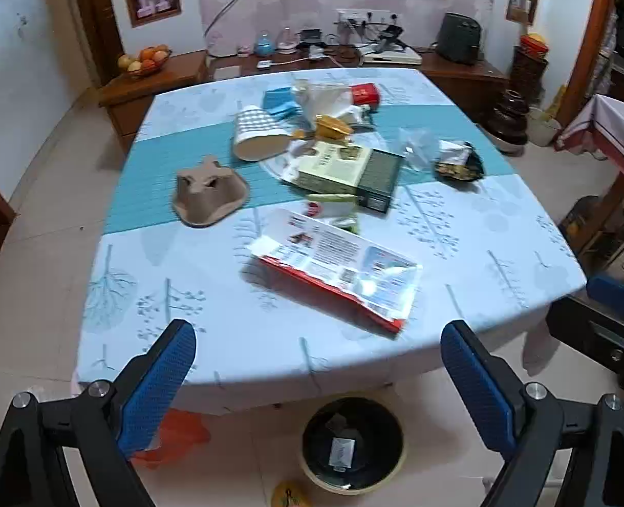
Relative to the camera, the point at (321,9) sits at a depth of 137 centimeters.
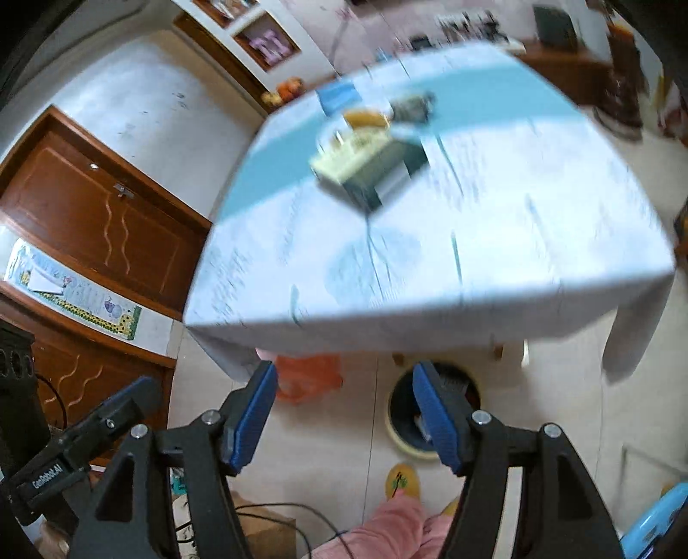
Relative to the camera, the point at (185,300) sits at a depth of 195 centimeters.
